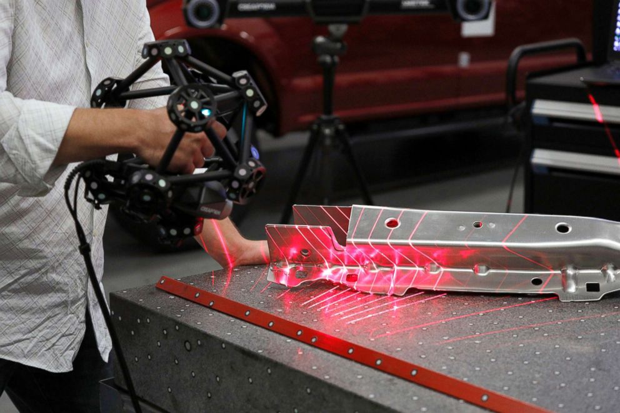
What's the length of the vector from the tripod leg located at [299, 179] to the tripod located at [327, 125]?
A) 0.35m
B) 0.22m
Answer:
B
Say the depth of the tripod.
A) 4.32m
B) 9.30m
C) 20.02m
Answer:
A
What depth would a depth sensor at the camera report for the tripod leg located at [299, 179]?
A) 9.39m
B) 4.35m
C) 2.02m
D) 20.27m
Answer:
B
